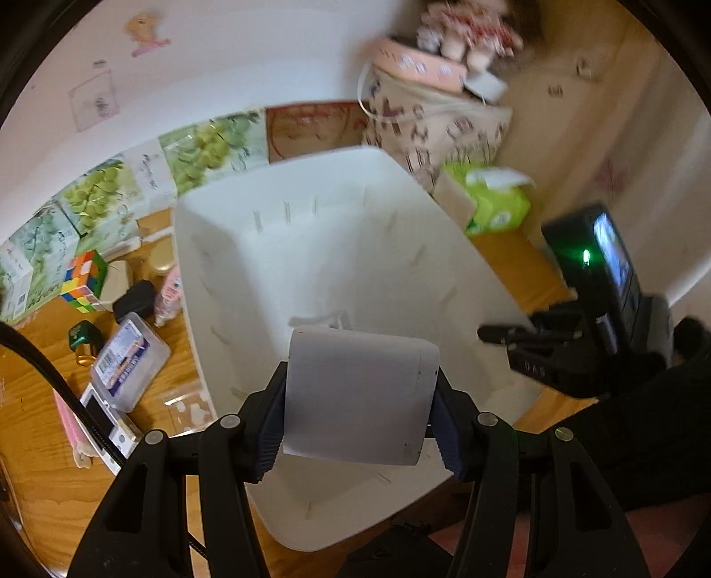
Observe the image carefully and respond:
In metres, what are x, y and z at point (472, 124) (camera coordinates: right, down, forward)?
(0.159, -0.235, 0.295)

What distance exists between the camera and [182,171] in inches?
12.81

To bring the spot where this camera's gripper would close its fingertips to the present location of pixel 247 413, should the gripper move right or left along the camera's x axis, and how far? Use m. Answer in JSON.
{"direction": "left", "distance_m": 0.036}

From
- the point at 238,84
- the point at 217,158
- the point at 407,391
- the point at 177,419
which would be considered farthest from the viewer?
the point at 217,158

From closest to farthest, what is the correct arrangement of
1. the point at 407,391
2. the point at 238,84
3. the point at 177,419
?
1. the point at 407,391
2. the point at 177,419
3. the point at 238,84

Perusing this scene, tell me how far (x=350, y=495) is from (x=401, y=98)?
1.422ft

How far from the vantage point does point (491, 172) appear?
303 millimetres

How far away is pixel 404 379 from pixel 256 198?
263 millimetres

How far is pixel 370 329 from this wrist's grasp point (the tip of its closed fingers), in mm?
149

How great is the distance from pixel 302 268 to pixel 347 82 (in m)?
0.297

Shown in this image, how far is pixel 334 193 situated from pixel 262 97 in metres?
0.184

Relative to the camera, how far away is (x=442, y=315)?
11.70 inches

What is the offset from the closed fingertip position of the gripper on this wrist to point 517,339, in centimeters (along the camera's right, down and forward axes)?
(12.6, -0.2, 5.4)

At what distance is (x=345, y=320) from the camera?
28.0 cm

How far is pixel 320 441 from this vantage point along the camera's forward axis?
0.308 feet

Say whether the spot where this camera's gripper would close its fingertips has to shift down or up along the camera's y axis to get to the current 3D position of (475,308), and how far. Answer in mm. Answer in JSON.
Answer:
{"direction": "up", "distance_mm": 23}

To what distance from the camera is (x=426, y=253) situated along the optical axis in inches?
11.71

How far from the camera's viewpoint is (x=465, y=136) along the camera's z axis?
12.48 inches

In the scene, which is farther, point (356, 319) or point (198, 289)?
point (356, 319)

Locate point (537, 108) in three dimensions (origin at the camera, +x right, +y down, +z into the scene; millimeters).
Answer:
(274, -284, 269)

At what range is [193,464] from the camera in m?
0.061

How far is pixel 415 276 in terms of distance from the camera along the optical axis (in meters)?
0.317

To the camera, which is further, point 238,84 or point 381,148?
point 381,148

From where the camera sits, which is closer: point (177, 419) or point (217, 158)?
point (177, 419)

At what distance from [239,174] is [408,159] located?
0.222 metres

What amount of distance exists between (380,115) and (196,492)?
501 millimetres

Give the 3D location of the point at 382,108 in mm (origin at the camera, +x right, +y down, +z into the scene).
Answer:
(37, -262, 314)
